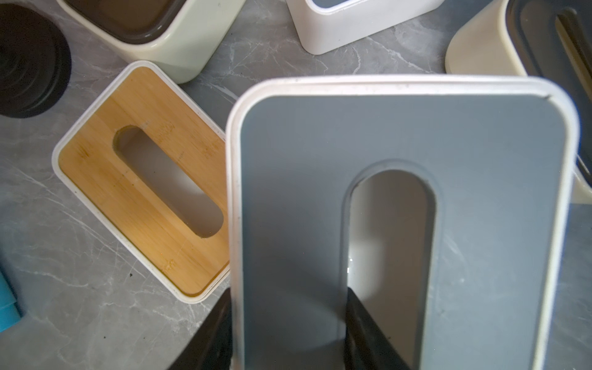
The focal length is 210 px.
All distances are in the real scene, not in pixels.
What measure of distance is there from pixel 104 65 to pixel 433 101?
33.0cm

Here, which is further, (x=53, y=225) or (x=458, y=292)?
(x=53, y=225)

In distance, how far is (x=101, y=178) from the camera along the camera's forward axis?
7.14 inches

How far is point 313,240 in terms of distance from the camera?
79 mm

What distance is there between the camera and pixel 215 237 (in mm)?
184

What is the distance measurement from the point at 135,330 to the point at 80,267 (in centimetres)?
9.2

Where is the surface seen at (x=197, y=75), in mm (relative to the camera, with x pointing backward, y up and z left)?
(-241, 115, 107)

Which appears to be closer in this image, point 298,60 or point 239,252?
point 239,252

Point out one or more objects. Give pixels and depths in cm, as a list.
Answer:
- bamboo-lidded box (141, 179): 18.5 cm

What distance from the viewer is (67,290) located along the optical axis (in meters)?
0.23

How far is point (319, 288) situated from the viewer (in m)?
0.08

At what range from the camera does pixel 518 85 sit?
7.2 centimetres

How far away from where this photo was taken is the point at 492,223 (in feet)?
0.25

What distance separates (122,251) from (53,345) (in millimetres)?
125

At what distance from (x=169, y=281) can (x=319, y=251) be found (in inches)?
6.49

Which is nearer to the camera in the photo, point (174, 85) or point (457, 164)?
point (457, 164)

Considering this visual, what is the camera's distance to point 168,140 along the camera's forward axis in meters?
0.18

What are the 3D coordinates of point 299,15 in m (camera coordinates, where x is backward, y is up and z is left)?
(-0.212, 0.159, -0.010)
